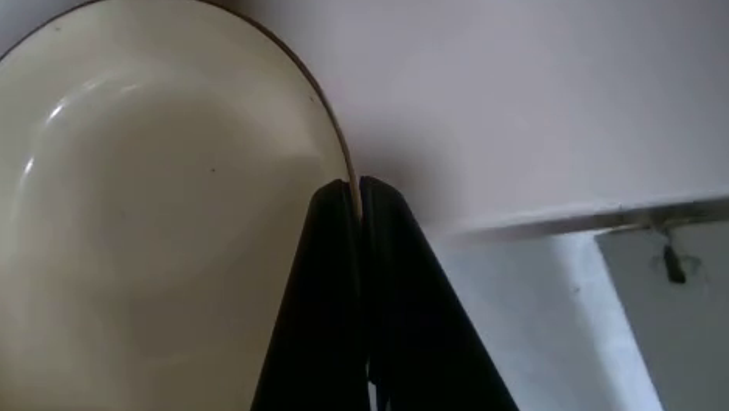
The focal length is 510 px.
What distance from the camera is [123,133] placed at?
6.91 inches

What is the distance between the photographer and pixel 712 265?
0.311m

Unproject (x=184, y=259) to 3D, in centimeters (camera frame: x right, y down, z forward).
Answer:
(-6.4, 1.9, 17.5)

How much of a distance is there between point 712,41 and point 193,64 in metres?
0.179

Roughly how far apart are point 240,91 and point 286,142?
0.078 feet

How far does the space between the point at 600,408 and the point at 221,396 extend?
50.2 centimetres

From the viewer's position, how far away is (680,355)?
1.242ft

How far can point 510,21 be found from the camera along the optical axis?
0.634ft

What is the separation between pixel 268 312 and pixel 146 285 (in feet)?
0.155

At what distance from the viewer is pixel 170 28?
0.525ft

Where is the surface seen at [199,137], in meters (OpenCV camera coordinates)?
(-0.058, -0.024, 0.173)

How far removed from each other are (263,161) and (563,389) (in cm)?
49.8

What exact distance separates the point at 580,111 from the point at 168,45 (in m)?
0.145

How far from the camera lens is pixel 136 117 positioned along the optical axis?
0.175 metres

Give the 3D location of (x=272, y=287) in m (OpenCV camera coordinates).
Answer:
(-0.031, 0.027, 0.168)

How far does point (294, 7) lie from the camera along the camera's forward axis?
20.1 cm

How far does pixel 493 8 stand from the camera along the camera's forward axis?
19.4cm

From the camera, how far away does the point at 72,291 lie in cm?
17.3
